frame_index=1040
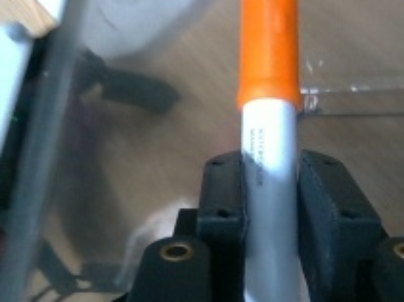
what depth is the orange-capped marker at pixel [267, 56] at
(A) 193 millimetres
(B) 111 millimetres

B

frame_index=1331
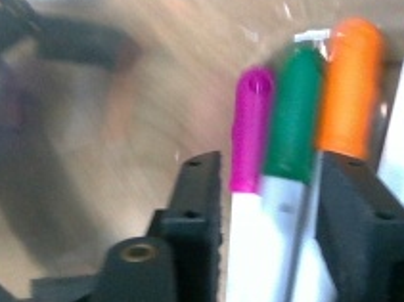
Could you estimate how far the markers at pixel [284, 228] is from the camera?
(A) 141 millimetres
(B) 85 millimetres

A

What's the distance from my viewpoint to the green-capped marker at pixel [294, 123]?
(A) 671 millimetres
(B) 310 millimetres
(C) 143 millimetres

C

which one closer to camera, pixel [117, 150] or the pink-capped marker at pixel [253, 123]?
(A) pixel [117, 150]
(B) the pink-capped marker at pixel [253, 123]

B

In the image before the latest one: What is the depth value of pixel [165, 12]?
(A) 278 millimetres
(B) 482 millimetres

A

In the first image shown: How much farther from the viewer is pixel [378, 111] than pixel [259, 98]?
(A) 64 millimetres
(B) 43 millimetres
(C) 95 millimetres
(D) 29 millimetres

C

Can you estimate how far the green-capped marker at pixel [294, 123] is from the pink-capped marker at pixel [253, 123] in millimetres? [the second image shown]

15 millimetres

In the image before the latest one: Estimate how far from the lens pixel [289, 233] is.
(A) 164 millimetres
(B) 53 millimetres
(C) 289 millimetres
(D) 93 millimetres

D

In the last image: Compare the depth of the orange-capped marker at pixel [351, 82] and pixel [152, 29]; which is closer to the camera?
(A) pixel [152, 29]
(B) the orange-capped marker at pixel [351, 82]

B

